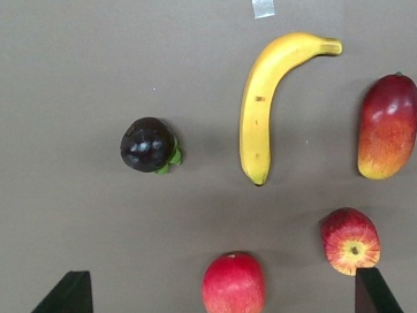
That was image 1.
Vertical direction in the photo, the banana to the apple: down.
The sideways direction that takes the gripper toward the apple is right.
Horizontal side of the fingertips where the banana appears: right
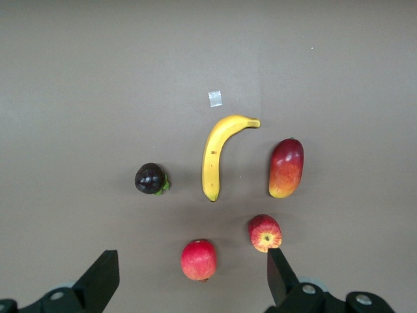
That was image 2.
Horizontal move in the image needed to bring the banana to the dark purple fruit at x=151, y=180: left.
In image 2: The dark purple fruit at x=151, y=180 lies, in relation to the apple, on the left side of it in the image.
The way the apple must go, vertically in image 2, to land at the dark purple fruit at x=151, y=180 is up.
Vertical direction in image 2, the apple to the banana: up.
